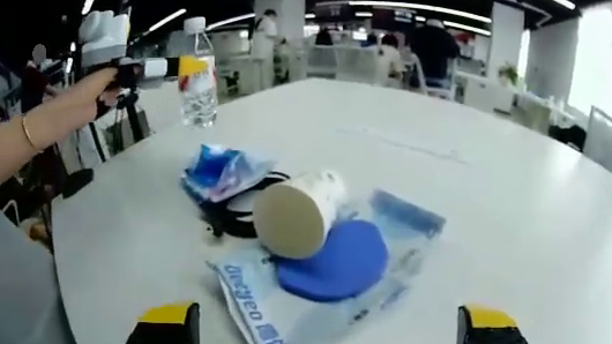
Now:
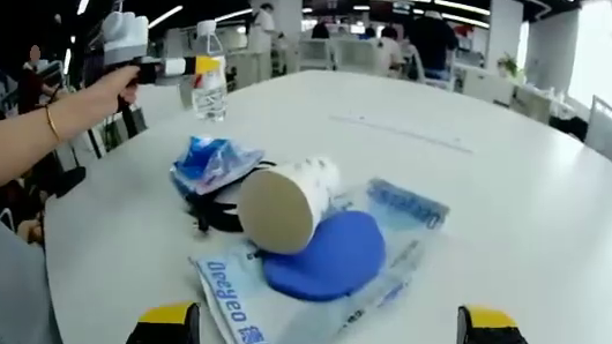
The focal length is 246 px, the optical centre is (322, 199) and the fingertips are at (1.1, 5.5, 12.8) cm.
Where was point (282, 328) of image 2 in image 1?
[294, 326]
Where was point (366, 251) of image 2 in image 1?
[370, 256]
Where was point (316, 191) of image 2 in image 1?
[327, 204]
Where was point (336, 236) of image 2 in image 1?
[343, 242]
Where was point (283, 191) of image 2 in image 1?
[298, 202]
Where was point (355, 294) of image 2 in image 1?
[360, 296]
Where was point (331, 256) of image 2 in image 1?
[339, 261]
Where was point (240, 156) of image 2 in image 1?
[253, 166]
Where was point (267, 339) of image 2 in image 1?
[281, 336]
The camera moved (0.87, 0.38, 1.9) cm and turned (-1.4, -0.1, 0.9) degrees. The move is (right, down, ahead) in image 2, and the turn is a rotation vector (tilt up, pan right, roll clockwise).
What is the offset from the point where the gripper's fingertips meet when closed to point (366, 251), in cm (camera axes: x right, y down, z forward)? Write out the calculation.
Match in image 1: (370, 256)
Lens distortion: small
With the camera's turn undone = (370, 256) rotated by (1.4, 0.1, -0.9) degrees = (371, 249)
Shift in x = 371 - 366 = 5 px, too small to triangulate
Estimated depth ~ 19.6 cm
Right of the camera = (x - centre x) * depth / focal length = (366 - 322) * 19.6 / 246 = 3.5 cm
Down from the camera = (y - centre y) * depth / focal length = (251 - 199) * 19.6 / 246 = 4.1 cm
From the fingertips = (right, down, depth) - fingertips = (3.5, 4.1, 19.6) - (1.1, 5.5, 12.8) = (2.4, -1.4, 6.8) cm
Between the fingers? no
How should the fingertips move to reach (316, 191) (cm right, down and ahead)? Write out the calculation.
Match in image 1: (327, 204)
Lens distortion: small
With the camera's turn undone = (327, 204) rotated by (1.4, 0.1, -0.9) degrees = (327, 198)
Shift in x = 327 - 316 = 11 px
Pixels from centre = 327 - 322 = 5 px
Depth = (focal length * move right - pixels from centre * move ahead) / shift = (246 * 0.87 - 5 * 1.9) / 11 = (214.02 - 9.5) / 11 = 204.52 / 11 = 18.6 cm
Right of the camera = (x - centre x) * depth / focal length = (316 - 322) * 18.6 / 246 = -0.5 cm
Down from the camera = (y - centre y) * depth / focal length = (191 - 199) * 18.6 / 246 = -0.6 cm
From the fingertips = (right, down, depth) - fingertips = (-0.5, -0.6, 18.6) - (1.1, 5.5, 12.8) = (-1.6, -6.1, 5.8) cm
Between the fingers? no
